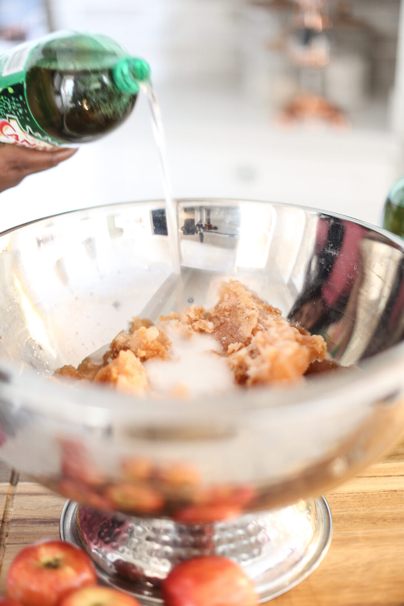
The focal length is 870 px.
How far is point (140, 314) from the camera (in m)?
0.846
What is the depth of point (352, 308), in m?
0.770
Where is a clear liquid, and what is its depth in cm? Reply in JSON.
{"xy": [165, 177], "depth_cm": 86.4}
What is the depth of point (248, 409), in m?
0.549
